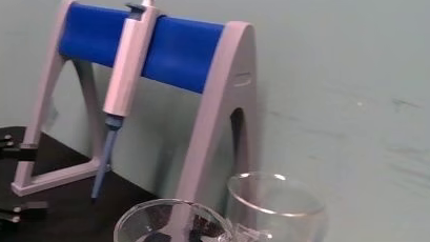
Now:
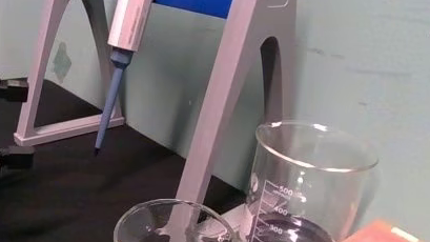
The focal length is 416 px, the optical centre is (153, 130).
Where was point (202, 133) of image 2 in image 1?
[185, 186]
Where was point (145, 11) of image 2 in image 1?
[135, 84]
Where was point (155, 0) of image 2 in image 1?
[142, 74]
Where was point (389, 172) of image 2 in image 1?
[336, 212]
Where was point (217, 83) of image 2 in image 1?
[196, 146]
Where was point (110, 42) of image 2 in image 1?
[106, 109]
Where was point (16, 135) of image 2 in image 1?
[13, 184]
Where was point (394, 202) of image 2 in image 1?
[342, 237]
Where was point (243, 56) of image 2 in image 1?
[216, 125]
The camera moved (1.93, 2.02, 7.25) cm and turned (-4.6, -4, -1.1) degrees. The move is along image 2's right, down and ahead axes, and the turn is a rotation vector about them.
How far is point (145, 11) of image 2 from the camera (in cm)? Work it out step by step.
Same point in image 1: (135, 84)
Lens distortion: small
Corrected for the turn = (135, 84) rotated by (4.6, 4, 1.1) degrees = (165, 50)
Disparity in y = 50 - 11 = 39 px
Pixels from centre = 50 - 130 = -80 px
Depth = (focal length * move down - pixels from centre * move ahead) / disparity = (416 * 2.02 - (-80) * 7.25) / 39 = (840.32 - (-580)) / 39 = 1420.32 / 39 = 36.4 cm
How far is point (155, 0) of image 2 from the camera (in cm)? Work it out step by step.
Same point in image 1: (142, 74)
Lens distortion: small
Corrected for the turn = (142, 74) rotated by (4.6, 4, 1.1) degrees = (173, 40)
Disparity in y = 40 - 0 = 40 px
Pixels from centre = 40 - 130 = -90 px
Depth = (focal length * move down - pixels from centre * move ahead) / disparity = (416 * 2.02 - (-90) * 7.25) / 40 = (840.32 - (-652.5)) / 40 = 1492.82 / 40 = 37.3 cm
